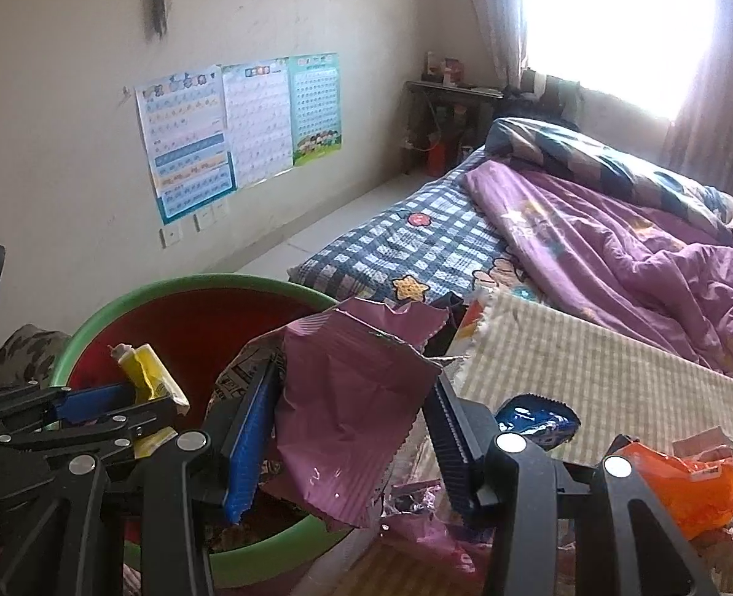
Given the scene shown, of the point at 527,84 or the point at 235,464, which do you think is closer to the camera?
the point at 235,464

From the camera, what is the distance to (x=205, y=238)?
5.077 feet

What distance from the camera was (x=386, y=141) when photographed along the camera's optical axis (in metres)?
2.451

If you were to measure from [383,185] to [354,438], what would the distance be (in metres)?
2.598

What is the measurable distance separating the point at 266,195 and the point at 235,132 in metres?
0.384

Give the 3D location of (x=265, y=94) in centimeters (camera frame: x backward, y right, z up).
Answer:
(-148.3, -45.0, 91.0)

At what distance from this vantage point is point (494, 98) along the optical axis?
2.217 m

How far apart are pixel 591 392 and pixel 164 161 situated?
147.7cm

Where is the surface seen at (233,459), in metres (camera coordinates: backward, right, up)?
(-0.070, -0.027, -0.034)

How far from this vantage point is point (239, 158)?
5.025ft

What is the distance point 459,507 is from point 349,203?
237.3cm

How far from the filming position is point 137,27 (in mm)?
866

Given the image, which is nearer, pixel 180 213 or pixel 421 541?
pixel 421 541

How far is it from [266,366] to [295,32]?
6.133 ft

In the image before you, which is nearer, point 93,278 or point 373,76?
point 93,278

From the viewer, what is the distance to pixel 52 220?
3.040 feet

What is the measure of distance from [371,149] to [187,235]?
138.2 centimetres

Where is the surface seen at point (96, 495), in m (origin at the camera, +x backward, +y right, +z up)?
(-0.053, -0.053, -0.041)

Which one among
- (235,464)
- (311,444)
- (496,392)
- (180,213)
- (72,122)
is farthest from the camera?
(180,213)

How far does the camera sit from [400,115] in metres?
2.472

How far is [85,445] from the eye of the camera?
11.1 centimetres

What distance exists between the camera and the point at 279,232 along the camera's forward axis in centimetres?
193.6

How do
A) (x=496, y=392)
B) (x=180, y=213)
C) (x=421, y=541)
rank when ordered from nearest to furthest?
(x=421, y=541), (x=496, y=392), (x=180, y=213)
